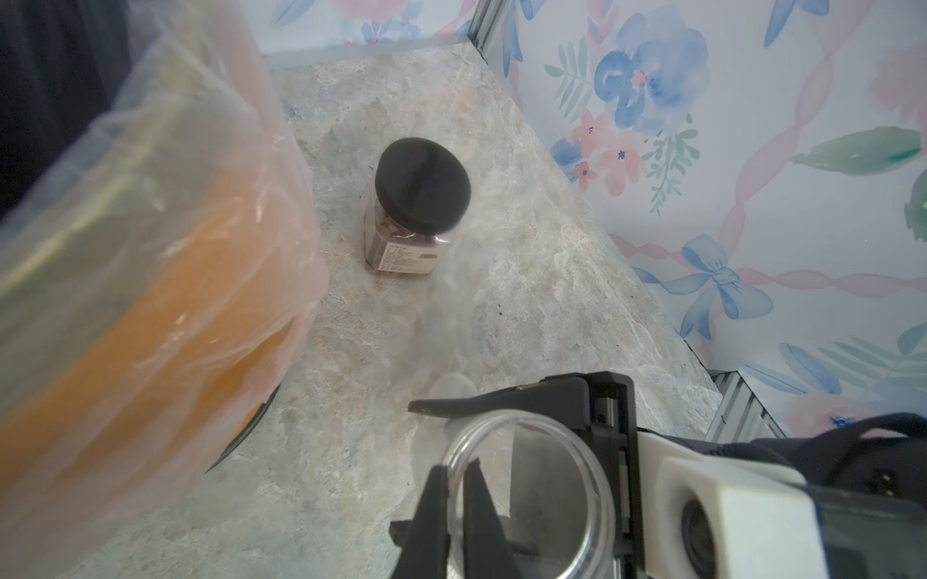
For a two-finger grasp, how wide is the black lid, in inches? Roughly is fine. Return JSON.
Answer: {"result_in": 3}
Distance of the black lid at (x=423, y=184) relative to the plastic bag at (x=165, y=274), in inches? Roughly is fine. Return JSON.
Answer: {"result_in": 9}
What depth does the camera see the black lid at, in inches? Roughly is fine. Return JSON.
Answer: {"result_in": 11}
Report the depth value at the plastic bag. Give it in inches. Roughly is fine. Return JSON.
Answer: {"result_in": 3}
